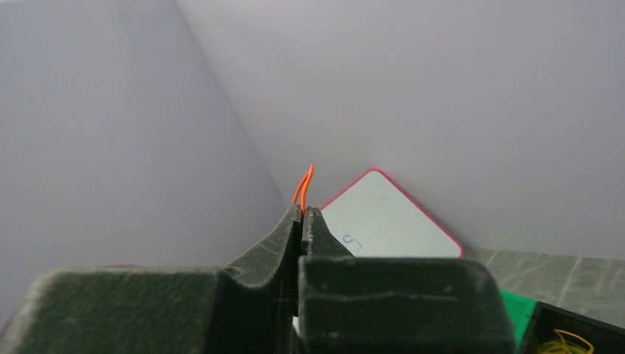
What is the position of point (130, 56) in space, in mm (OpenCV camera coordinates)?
(-448, -284, 757)

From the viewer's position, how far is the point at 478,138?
2.113 feet

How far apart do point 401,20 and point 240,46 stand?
43.9 cm

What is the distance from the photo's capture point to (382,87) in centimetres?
69.6

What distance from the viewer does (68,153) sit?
649 millimetres

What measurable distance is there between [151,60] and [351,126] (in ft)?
1.73

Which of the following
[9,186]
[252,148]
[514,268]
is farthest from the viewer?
[252,148]

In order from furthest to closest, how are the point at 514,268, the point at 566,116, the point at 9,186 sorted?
the point at 514,268 → the point at 9,186 → the point at 566,116

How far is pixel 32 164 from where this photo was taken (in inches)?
23.84

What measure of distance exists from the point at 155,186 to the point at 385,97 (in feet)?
1.93

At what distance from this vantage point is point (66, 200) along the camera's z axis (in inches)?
25.29

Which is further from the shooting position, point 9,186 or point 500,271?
point 500,271

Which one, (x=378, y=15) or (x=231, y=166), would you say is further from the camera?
(x=231, y=166)

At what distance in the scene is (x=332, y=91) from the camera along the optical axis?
0.77 meters

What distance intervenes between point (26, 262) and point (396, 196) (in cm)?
77.1

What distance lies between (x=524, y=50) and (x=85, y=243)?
91.0 cm

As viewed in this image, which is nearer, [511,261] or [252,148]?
[511,261]

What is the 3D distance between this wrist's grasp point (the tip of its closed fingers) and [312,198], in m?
0.88

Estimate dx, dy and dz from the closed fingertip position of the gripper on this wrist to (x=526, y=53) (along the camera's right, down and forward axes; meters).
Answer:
(0.352, -0.221, 0.377)

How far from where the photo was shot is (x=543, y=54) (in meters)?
0.52

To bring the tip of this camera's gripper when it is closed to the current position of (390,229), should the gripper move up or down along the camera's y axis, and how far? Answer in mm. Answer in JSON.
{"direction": "down", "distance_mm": 109}

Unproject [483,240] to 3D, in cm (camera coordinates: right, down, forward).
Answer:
(39.7, 15.7, 76.5)

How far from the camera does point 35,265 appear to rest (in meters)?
0.60

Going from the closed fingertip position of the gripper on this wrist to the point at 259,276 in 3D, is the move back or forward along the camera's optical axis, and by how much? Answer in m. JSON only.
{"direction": "back", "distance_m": 0.077}

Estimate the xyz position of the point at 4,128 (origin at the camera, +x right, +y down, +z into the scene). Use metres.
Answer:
(-0.577, -0.086, 0.582)

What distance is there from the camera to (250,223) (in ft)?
3.29

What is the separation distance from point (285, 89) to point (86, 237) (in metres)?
0.56
